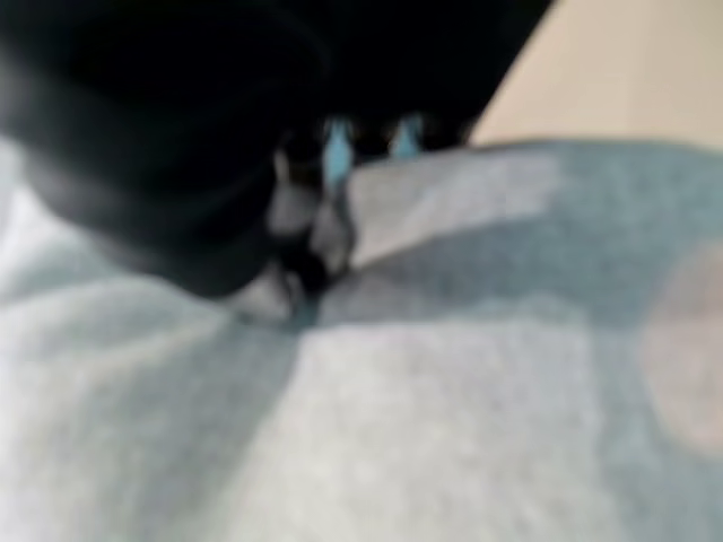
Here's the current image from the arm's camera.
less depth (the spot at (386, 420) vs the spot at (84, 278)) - The spot at (386, 420)
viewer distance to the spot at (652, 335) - 3.6 inches
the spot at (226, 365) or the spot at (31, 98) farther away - The spot at (226, 365)
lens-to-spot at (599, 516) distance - 2.8 inches
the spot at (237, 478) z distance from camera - 3.8 inches
